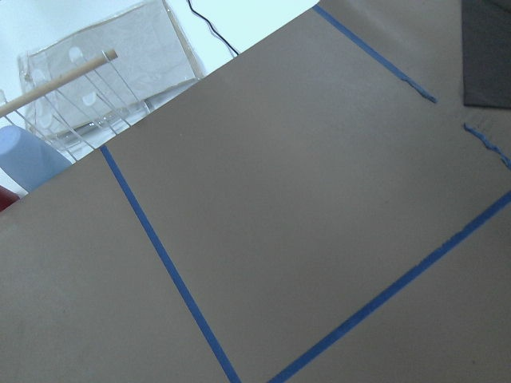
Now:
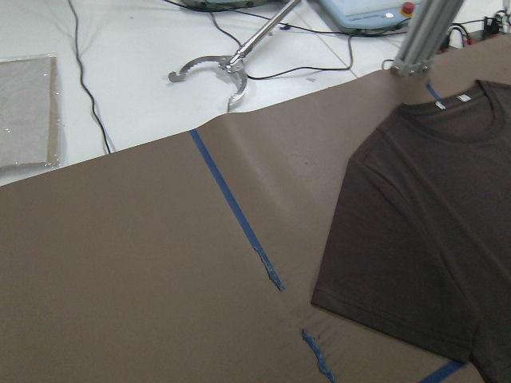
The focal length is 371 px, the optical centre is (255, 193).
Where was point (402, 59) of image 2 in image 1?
out of view
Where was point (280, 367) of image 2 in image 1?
[453, 152]
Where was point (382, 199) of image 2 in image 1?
[504, 12]
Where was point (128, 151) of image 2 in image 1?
[269, 36]
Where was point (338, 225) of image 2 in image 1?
[469, 43]
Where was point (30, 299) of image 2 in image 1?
[246, 152]
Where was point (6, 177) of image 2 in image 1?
[170, 96]
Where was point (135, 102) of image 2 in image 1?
[242, 12]
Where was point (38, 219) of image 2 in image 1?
[225, 102]
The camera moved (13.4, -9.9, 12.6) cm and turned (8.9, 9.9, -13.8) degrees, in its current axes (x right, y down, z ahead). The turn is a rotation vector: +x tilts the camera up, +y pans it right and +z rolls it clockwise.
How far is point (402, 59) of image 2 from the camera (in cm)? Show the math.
Match in image 1: out of view, so can't triangulate
Depth ≈ 61.1 cm
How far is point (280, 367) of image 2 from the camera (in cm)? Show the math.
Match in image 1: (453, 152)
Lens distortion: small
Without the rotation = (453, 152) rotated by (-8.9, -9.9, 13.8) degrees = (375, 248)
Shift in y = 248 - 367 = -119 px
Pixels from centre = 248 - 193 = 55 px
Depth = (focal length · move down - pixels from centre · move ahead) / shift = (371 · (-9.9) - 55 · 12.6) / (-119) = (-3672.9 - 693) / (-119) = -4365.9 / (-119) = 36.7 cm
